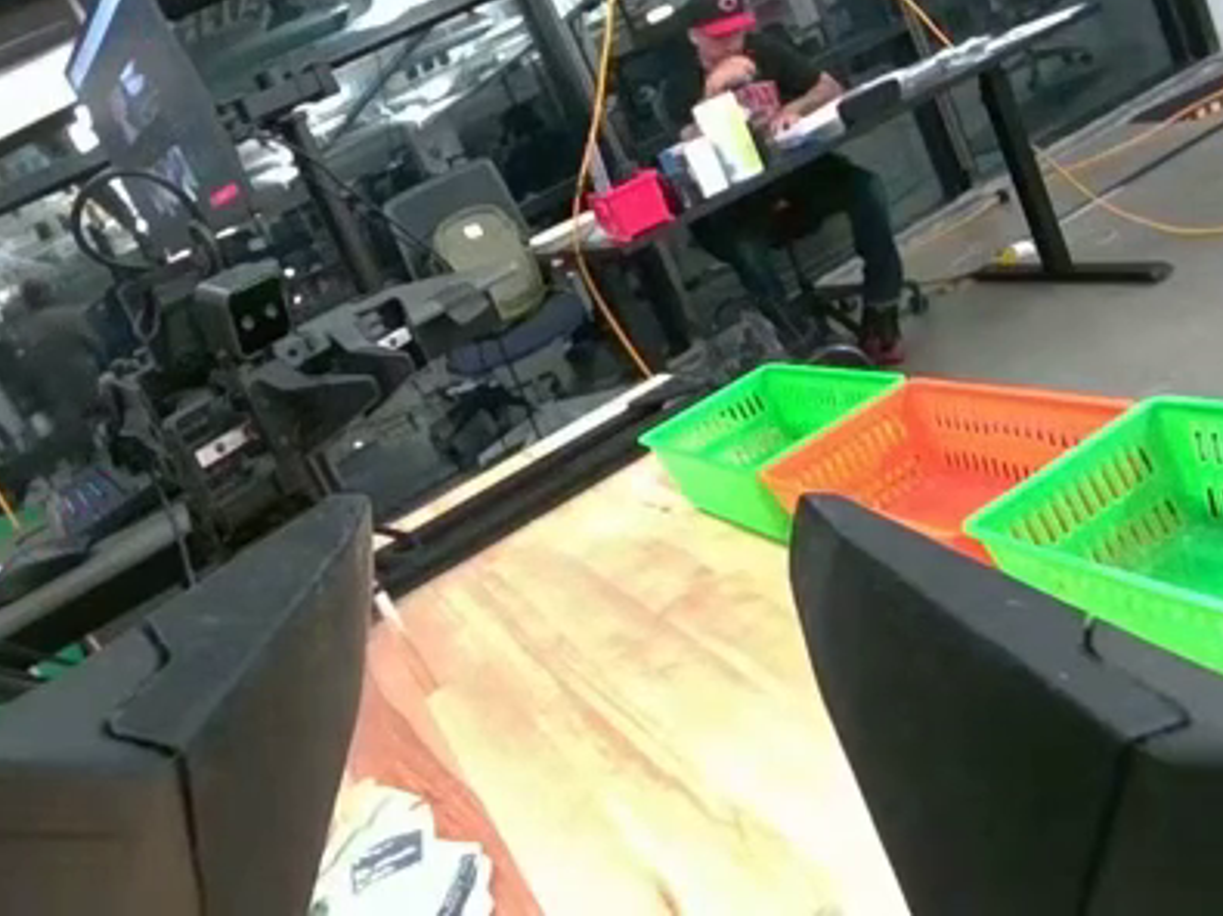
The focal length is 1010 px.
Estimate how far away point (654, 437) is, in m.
0.683
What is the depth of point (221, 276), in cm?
60.8
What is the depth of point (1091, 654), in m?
0.068
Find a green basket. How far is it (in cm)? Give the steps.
Position in the image: (747, 422)
Opposite edges: (700, 509), (803, 365)
Apparent size = sqrt((803 - 700)^2 + (509 - 365)^2) = 177 px
Actual size ≈ 12.0 cm
Depth = focal length * actual size / apparent size = 1010 * 12.0 / 177 = 68.5 cm
